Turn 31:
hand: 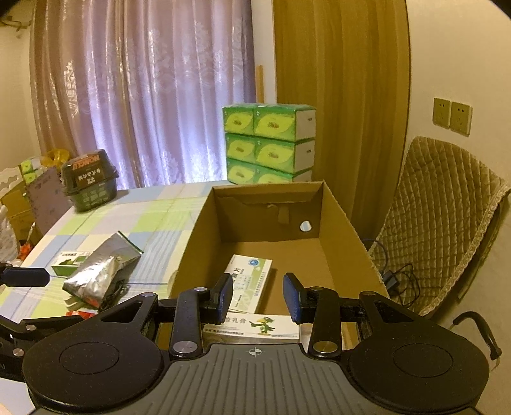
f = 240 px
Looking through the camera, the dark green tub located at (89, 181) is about 62.0 centimeters away.
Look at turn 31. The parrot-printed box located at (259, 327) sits 29.3 centimeters from the camera.
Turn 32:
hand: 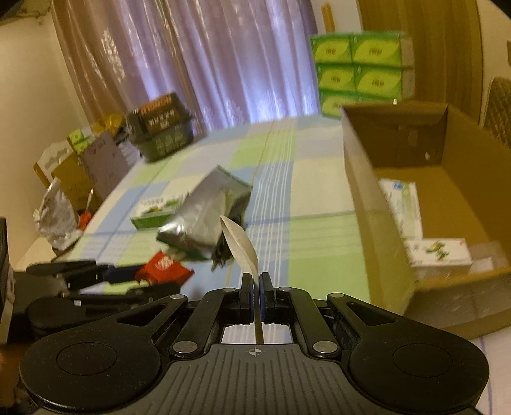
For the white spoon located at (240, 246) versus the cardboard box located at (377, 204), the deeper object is the cardboard box.
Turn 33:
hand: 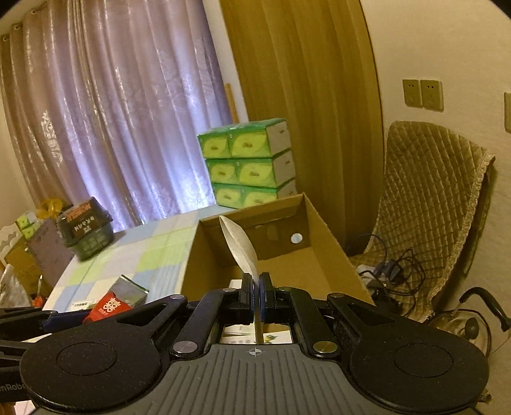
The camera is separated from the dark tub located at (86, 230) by 64.6 centimeters.
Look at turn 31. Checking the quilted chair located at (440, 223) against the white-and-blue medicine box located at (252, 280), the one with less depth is the white-and-blue medicine box.
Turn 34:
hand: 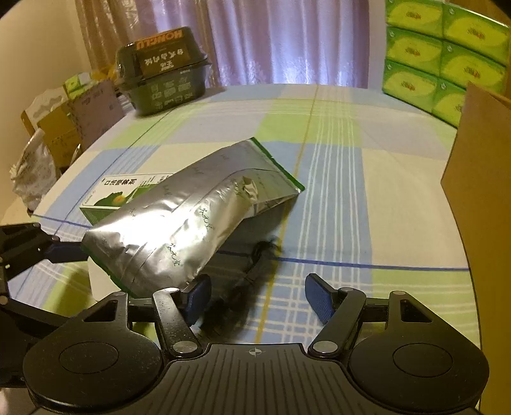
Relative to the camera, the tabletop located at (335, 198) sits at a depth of 21.8 centimeters.
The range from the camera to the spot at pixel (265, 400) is 3.9 centimeters.
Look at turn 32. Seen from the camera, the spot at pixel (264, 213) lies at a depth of 37.9 centimeters.
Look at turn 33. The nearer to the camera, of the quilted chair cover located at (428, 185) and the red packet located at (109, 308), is the red packet.
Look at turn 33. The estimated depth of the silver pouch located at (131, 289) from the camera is 46.5 centimeters.
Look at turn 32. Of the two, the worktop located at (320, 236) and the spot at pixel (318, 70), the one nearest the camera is the worktop located at (320, 236).
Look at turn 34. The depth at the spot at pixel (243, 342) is 14.0 centimeters.
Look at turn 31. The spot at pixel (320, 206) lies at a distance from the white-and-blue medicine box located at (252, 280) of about 19.7 centimeters.
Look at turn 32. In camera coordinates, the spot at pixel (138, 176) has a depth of 61.7 centimeters.
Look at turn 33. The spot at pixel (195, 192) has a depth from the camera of 165.8 centimeters.
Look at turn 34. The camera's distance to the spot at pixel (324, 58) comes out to 104.0 centimeters.
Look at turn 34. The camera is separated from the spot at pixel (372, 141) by 28.2 centimeters.
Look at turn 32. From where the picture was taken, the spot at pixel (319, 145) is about 50.9 centimeters away.
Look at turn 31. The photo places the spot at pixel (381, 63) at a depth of 59.2 centimeters.
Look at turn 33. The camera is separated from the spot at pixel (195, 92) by 132.2 centimeters.
